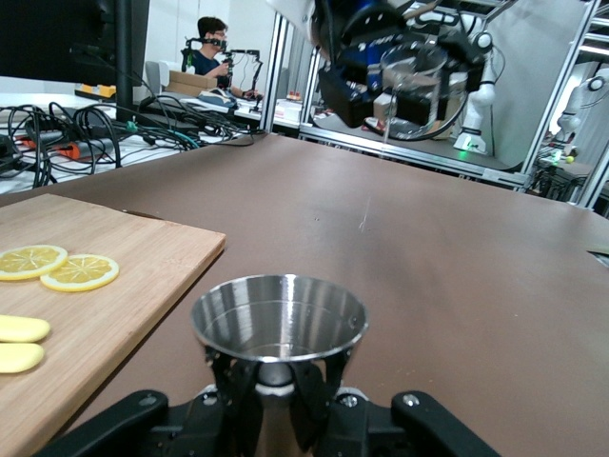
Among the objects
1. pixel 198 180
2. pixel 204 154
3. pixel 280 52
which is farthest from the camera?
pixel 280 52

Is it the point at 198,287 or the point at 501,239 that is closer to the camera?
the point at 198,287

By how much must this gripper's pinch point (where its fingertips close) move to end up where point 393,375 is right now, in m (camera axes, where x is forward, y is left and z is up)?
(0.143, -0.082, -0.058)

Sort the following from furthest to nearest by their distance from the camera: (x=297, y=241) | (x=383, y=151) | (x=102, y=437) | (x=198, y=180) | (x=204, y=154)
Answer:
(x=383, y=151), (x=204, y=154), (x=198, y=180), (x=297, y=241), (x=102, y=437)

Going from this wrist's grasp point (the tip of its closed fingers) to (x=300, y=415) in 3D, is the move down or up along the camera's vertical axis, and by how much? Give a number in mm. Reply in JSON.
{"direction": "up", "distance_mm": 17}

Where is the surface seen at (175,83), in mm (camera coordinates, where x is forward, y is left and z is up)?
(2535, 917, 1030)

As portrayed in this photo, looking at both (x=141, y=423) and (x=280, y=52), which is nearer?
(x=141, y=423)

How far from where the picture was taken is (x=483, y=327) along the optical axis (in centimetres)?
40.7

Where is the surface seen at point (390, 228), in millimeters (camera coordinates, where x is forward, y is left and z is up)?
(662, -148, 8)

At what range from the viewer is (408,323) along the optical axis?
38.6cm

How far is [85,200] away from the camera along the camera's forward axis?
1.679 feet

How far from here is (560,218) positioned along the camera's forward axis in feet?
3.43

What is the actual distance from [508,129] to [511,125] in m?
0.04

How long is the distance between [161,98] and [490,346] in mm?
1214

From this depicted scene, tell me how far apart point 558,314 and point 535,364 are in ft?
0.49

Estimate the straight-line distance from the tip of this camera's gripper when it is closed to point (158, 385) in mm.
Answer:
133

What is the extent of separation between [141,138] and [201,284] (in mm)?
733

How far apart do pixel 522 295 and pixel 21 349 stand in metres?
0.55

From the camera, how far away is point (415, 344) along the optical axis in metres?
0.35

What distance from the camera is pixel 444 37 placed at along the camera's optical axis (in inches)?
13.65

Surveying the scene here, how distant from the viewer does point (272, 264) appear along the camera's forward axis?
1.472 ft

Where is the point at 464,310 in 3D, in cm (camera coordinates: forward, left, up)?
(43.5, -18.6, -9.3)

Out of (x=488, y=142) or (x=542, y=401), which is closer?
(x=542, y=401)

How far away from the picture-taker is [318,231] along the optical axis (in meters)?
0.58

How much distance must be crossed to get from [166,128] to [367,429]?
1.09m

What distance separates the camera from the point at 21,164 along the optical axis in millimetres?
547

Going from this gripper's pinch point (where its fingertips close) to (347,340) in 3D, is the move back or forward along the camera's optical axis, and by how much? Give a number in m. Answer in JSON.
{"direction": "back", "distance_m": 0.055}
